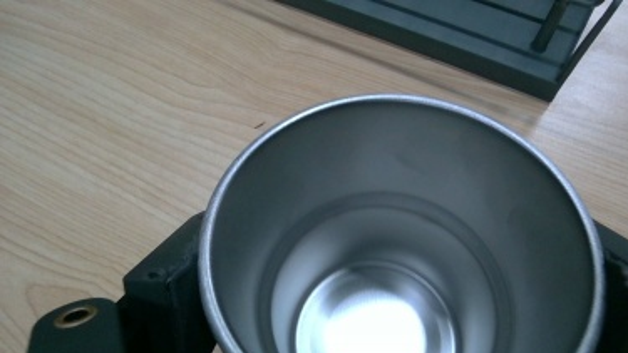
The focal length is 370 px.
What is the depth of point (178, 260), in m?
0.067
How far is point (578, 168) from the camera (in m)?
0.186
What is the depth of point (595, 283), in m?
0.065
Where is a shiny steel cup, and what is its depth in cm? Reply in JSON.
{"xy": [402, 280], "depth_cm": 11.8}
